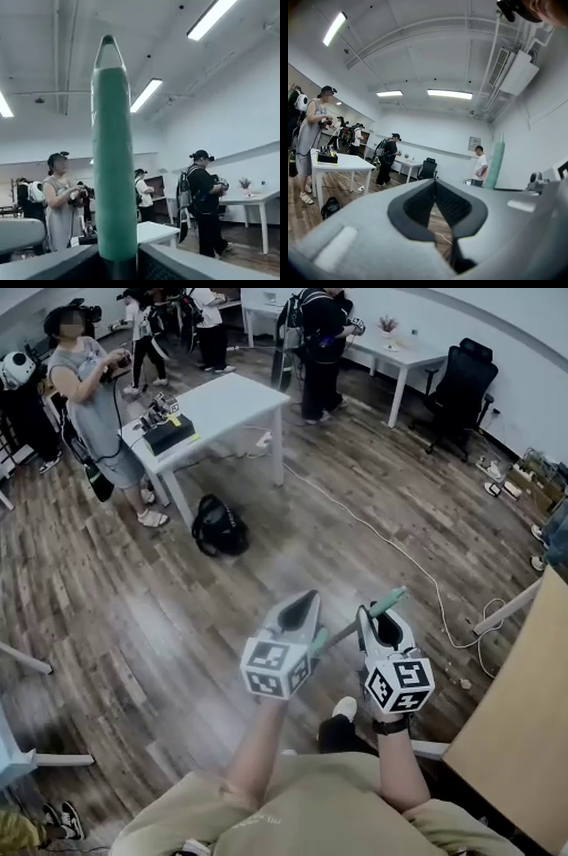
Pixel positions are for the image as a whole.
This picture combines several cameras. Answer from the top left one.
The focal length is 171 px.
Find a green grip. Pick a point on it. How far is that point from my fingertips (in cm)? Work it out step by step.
Where the fingertips would meet: at (111, 242), depth ≈ 10.7 cm
Green grip: at (112, 149), depth ≈ 9.5 cm
Forward = object depth − fingertip depth = 9.5 − 10.7 = -1.2 cm
Right of the fingertips ≈ 0.2 cm
Down from the fingertips ≈ -6.0 cm
Distance = √(forward² + right² + down²) = √((-1.2)² + 0.2² + (-6.0)²) = 6.1 cm
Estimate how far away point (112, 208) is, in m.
0.093
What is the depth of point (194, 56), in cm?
276.2
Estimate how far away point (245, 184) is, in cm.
245.4
